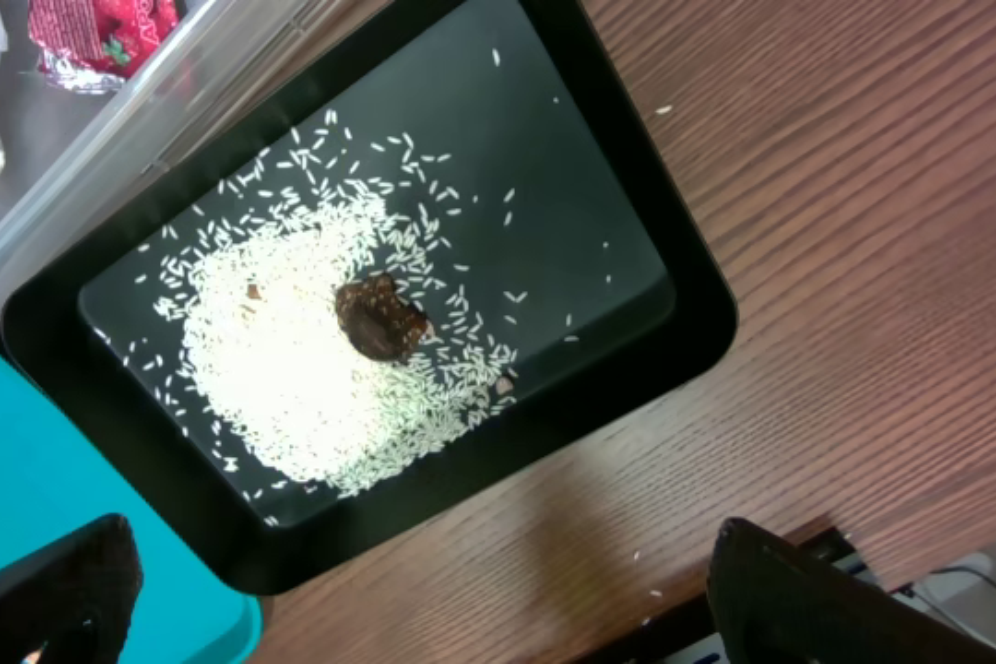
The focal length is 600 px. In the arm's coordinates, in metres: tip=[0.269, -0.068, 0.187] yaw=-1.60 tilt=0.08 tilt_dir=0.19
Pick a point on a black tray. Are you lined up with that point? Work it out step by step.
Black tray: at (657, 334)
Spot straight below the gripper: (430, 260)
Offset right in the picture: about 0.107 m
Offset up in the picture: about -0.033 m
Picture right, in the arm's axes = (cos(yaw), sin(yaw)) = (cos(-1.60), sin(-1.60)) = (-0.029, -1.000)
Picture up, in the arm's axes = (-sin(yaw), cos(yaw)) = (1.000, -0.029)
Move = offset right * picture right + offset up * picture up = 0.107 * (-0.029, -1.000) + (-0.033) * (1.000, -0.029) = (-0.036, -0.106) m
Goal = tip + move = (0.269, -0.068) + (-0.036, -0.106) = (0.233, -0.174) m
Length of the move = sqrt((-0.036)^2 + (-0.106)^2) = 0.112 m
Lined up (within 0.02 m)? 0.112 >= 0.02, so no
